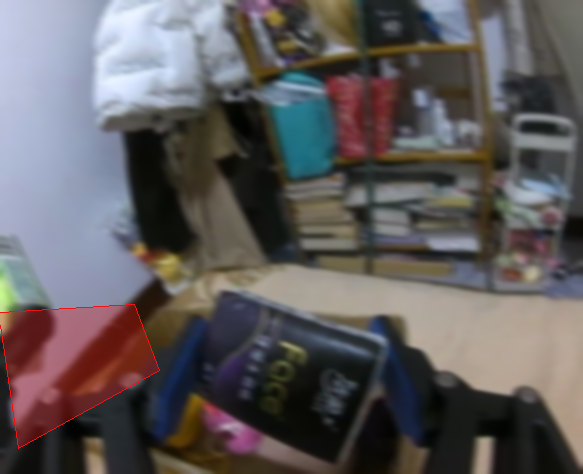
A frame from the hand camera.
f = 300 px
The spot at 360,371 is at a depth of 8.4 centimeters.
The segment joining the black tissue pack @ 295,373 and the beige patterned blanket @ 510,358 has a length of 30.6 centimeters.
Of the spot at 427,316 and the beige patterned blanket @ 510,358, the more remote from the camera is the spot at 427,316.
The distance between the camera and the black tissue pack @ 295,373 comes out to 8.9 centimeters.
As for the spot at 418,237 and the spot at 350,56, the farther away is the spot at 418,237.
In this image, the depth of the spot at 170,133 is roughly 85.8 centimeters.
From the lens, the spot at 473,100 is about 82.2 centimeters away.
